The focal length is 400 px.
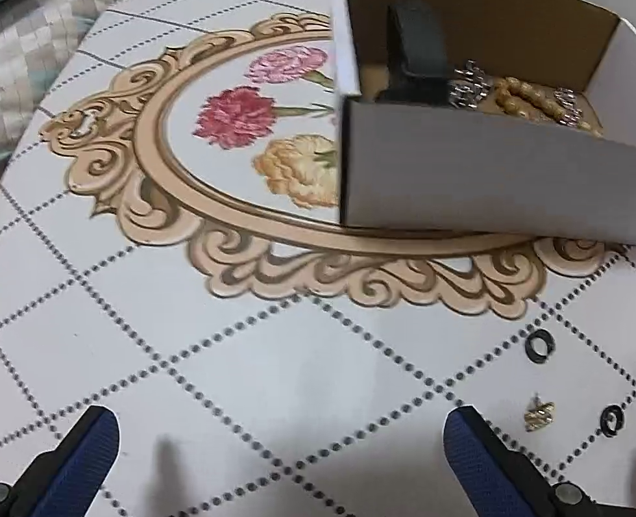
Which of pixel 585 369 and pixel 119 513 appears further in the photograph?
pixel 585 369

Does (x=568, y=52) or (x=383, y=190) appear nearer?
(x=383, y=190)

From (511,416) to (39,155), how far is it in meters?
0.285

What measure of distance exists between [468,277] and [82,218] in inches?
7.27

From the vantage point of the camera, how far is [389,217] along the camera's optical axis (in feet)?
0.524

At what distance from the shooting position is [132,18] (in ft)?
0.873

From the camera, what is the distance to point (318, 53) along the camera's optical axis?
0.738ft

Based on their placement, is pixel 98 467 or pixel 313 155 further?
pixel 313 155

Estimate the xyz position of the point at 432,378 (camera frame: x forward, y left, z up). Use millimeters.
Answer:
(141, -44, -44)

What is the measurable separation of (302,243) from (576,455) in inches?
5.86

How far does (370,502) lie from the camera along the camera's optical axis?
0.121 metres

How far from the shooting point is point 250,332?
5.89 inches

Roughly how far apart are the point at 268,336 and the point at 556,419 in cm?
12.3

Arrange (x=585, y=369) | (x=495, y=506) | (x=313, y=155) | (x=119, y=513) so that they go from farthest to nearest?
(x=313, y=155) → (x=585, y=369) → (x=119, y=513) → (x=495, y=506)

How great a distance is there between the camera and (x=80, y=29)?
11.14 inches

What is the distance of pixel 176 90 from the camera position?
21.4 centimetres

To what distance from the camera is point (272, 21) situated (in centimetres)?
24.5

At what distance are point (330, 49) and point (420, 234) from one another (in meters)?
0.139

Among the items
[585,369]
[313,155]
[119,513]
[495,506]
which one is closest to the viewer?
[495,506]

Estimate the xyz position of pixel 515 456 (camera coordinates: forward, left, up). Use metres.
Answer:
(0.079, -0.049, -0.046)

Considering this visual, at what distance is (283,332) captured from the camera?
150 mm

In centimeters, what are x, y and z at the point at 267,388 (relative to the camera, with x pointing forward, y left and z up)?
(14.0, 1.8, -4.8)

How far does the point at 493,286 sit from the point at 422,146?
0.072 metres
